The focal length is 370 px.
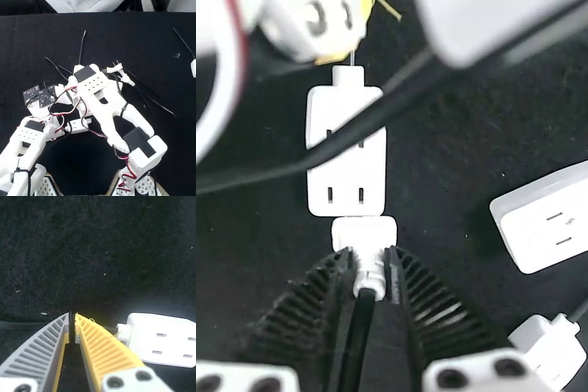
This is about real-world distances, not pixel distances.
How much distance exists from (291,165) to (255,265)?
0.196 feet

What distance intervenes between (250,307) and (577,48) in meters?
0.190

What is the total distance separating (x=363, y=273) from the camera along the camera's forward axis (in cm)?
12.5

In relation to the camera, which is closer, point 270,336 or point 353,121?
point 270,336

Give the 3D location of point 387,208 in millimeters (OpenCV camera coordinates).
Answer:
(-2, 6, 165)

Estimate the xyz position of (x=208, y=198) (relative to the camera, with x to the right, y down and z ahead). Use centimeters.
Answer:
(-8.2, 0.1, 16.6)

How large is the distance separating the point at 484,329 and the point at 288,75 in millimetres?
110

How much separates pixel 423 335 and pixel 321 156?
0.077 meters

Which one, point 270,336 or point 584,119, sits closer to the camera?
point 270,336

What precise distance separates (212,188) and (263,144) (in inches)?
1.33

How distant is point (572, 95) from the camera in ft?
0.454

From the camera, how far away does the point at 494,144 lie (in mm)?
149

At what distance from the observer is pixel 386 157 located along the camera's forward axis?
0.153 metres

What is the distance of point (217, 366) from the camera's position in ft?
0.238

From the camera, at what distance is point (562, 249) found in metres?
0.148

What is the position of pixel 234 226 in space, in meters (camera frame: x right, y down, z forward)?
(-0.073, 0.014, 0.173)

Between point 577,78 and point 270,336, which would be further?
point 577,78

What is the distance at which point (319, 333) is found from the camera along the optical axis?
0.088 metres

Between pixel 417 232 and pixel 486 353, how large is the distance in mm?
93

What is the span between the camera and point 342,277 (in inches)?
4.47

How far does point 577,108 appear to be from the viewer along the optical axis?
0.141 m

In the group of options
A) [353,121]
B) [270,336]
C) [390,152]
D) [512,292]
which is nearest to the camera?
[270,336]

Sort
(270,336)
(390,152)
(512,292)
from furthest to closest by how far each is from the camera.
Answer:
1. (512,292)
2. (390,152)
3. (270,336)
